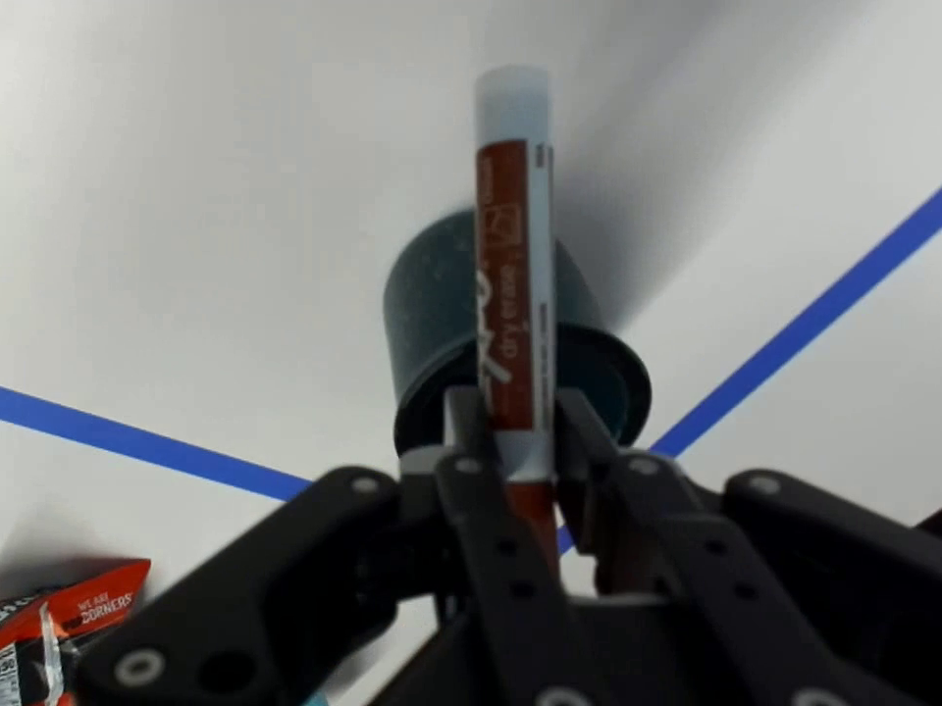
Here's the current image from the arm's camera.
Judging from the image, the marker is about 9.4 cm long.
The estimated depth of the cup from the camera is 30.9 cm.
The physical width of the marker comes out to 1.7 cm.
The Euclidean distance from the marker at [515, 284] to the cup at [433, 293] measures 15.5 cm.
